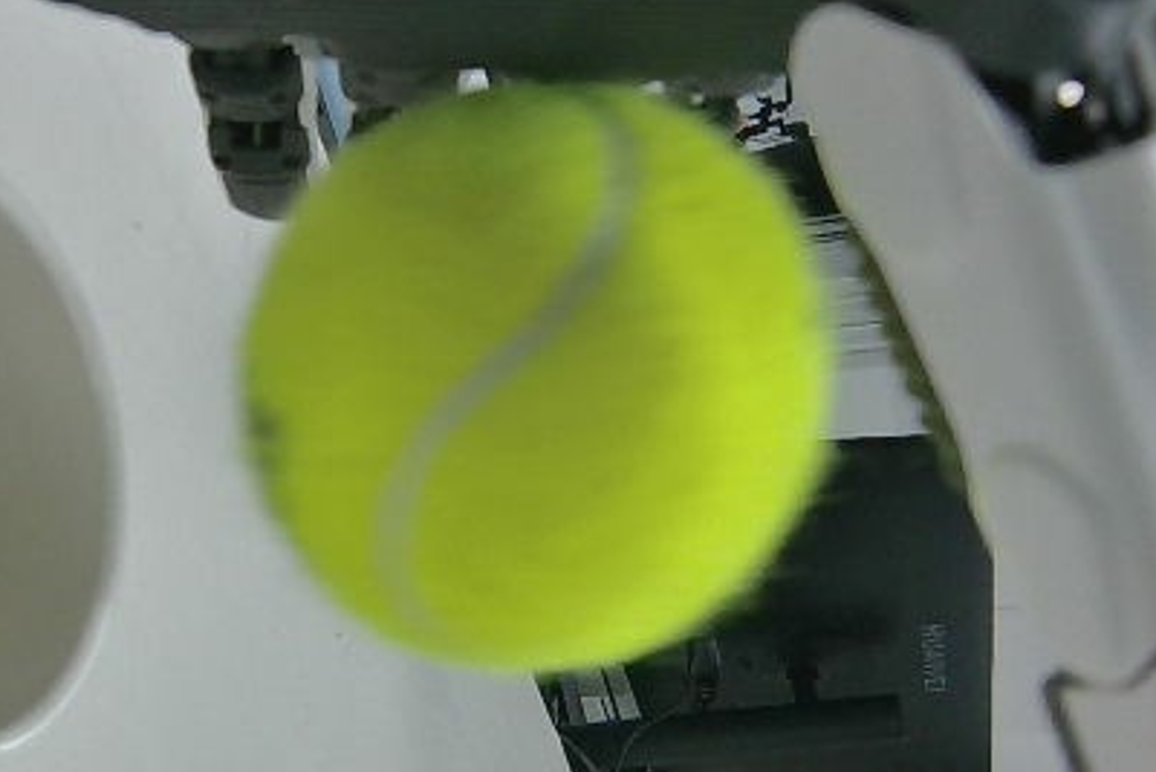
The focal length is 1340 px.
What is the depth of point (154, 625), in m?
0.432
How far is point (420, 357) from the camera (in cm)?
11.0
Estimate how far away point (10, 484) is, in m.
0.246
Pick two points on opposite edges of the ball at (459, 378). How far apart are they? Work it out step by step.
Physical size ≈ 5.2 cm
Edges: (244, 378), (830, 378)
Size in the image = 830 − 244 = 586 px
